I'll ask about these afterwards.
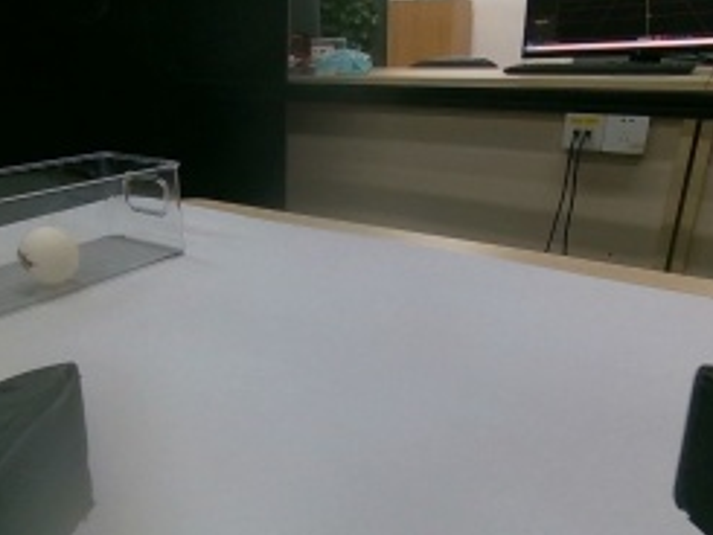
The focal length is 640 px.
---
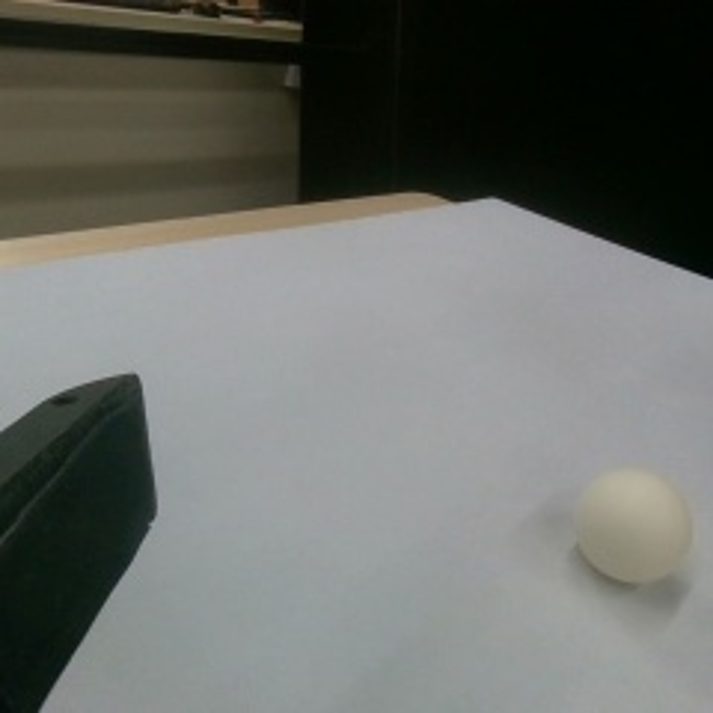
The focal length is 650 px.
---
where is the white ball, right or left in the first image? Left.
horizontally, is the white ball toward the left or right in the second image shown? Right.
